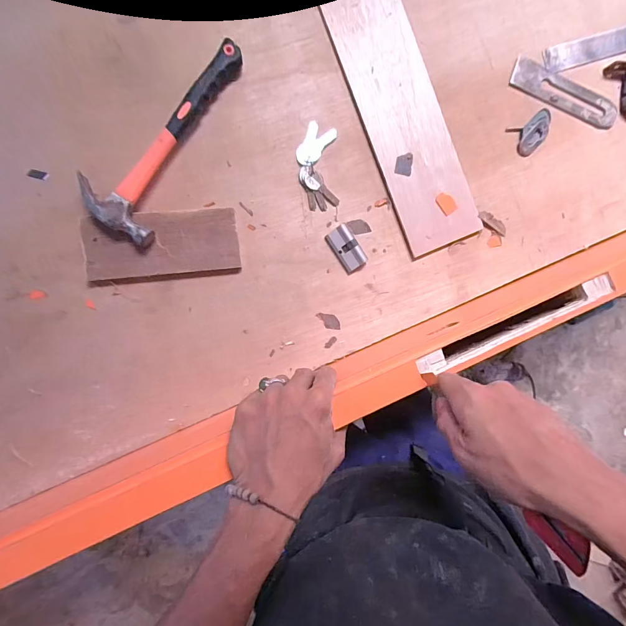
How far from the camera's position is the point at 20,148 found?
0.403 meters

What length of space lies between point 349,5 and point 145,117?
0.998 feet

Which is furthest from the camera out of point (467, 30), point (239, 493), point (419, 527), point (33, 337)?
point (467, 30)

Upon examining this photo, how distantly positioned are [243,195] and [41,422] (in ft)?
1.248

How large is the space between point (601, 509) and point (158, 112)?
22.30 inches

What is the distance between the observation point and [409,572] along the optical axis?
0.294 meters

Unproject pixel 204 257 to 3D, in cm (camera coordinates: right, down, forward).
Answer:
(-13.7, -7.0, 44.6)

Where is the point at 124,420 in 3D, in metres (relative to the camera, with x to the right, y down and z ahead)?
(-0.240, 0.136, 0.449)

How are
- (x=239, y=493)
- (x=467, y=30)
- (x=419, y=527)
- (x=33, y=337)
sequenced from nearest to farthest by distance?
(x=239, y=493) < (x=419, y=527) < (x=33, y=337) < (x=467, y=30)

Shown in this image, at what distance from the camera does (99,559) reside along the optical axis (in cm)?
123.1

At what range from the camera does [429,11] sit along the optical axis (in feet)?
1.593

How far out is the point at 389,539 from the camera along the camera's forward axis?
1.108 feet

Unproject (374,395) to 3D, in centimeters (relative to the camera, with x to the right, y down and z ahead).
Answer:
(6.0, 8.1, 34.7)

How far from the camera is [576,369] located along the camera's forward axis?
1557 millimetres

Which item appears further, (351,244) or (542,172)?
(542,172)

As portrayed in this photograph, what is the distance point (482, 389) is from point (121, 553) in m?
1.449

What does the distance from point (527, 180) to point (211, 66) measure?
464mm

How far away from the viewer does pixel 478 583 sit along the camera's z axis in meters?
0.267

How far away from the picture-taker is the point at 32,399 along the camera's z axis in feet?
1.421

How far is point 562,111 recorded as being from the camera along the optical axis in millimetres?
528

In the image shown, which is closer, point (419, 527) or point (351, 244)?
point (419, 527)

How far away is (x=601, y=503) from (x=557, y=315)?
21.5cm

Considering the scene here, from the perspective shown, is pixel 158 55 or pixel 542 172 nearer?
pixel 158 55
